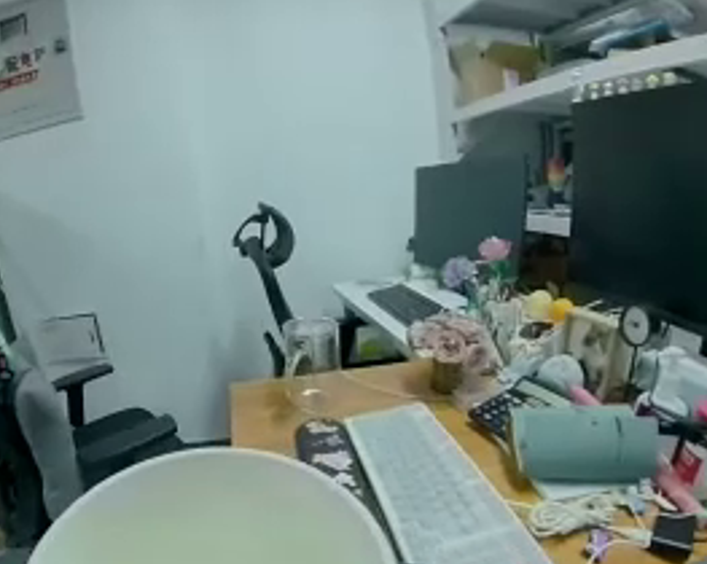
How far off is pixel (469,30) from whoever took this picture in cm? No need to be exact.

179cm.

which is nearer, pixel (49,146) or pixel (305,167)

Pixel (49,146).

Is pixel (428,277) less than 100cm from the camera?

Nope.

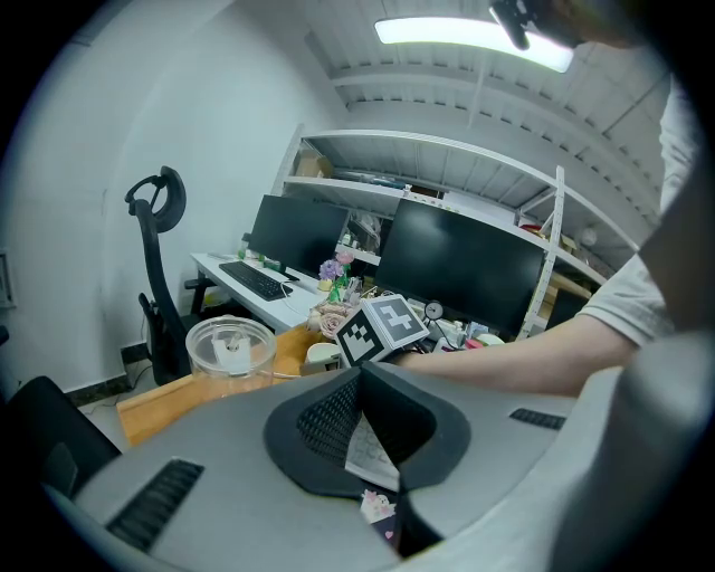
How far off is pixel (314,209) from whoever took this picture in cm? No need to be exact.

81cm.

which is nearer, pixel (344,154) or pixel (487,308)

Pixel (487,308).

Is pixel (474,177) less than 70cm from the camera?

Nope.

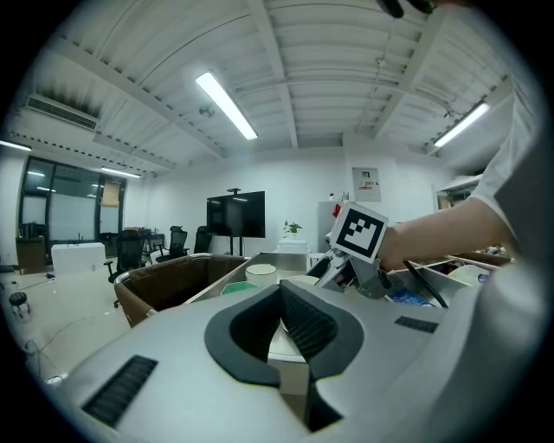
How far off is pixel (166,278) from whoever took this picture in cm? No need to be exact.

36cm.

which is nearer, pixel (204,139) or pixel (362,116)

Pixel (362,116).

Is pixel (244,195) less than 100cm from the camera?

Nope.

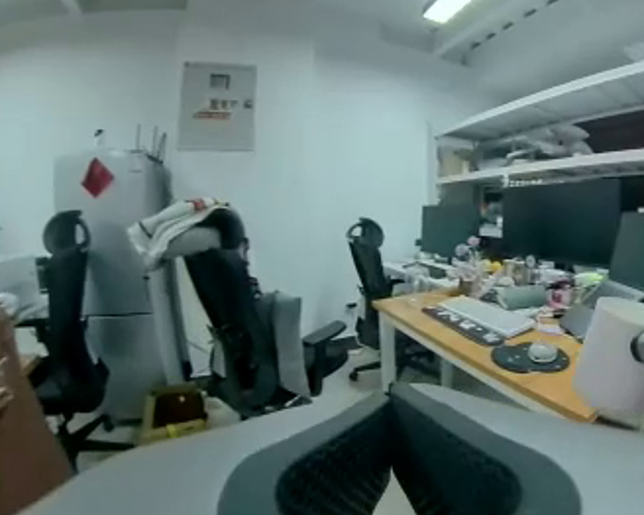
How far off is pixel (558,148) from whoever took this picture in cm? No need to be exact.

219cm.

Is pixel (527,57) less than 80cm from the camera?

Nope.

